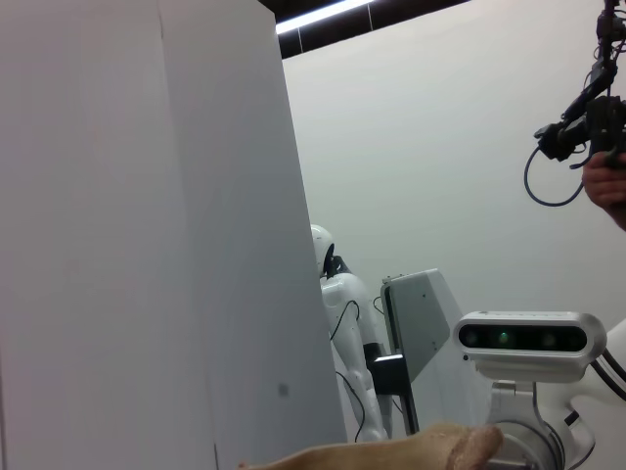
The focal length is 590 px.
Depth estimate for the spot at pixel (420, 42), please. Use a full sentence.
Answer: The distance between the lens and the spot at pixel (420, 42) is 3.55 m.
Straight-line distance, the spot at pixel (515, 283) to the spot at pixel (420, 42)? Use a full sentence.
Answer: A string stretched from the spot at pixel (515, 283) to the spot at pixel (420, 42) would measure 1.55 m.
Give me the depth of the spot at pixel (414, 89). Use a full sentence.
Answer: Looking through the camera, the spot at pixel (414, 89) is about 3.48 m away.
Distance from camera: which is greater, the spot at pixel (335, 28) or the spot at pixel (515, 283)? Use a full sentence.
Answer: Between the spot at pixel (335, 28) and the spot at pixel (515, 283), the greater distance from the camera belongs to the spot at pixel (335, 28).
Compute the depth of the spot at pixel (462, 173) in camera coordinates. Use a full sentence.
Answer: The spot at pixel (462, 173) appears at a camera distance of 3.21 m.
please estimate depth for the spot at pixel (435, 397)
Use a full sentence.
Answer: From the viewpoint of this photo, the spot at pixel (435, 397) is 2.14 m away.
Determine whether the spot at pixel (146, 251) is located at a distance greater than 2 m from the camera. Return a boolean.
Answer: False
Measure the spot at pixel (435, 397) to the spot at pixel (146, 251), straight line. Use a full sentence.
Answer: A string stretched from the spot at pixel (435, 397) to the spot at pixel (146, 251) would measure 1.59 m.
